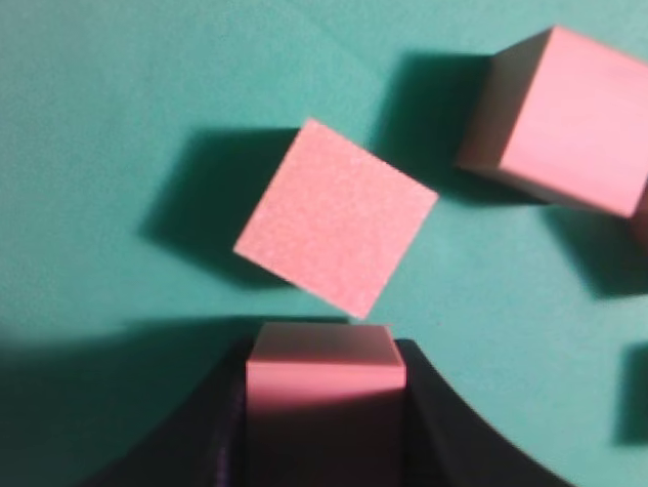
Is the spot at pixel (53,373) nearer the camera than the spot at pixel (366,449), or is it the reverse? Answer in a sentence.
Between the spot at pixel (53,373) and the spot at pixel (366,449), the one closer to the camera is the spot at pixel (366,449).

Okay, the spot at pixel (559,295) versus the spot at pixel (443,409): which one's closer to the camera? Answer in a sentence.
Between the spot at pixel (559,295) and the spot at pixel (443,409), the lens is nearest to the spot at pixel (443,409).

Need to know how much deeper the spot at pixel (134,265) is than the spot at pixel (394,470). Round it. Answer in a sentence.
Measured from the camera, the spot at pixel (134,265) sits behind the spot at pixel (394,470) by 0.03m.

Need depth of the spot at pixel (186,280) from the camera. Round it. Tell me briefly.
The camera depth at the spot at pixel (186,280) is 0.13m.

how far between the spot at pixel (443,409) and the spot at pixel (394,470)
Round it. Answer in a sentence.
The spot at pixel (443,409) and the spot at pixel (394,470) sit about 0.02m from each other.

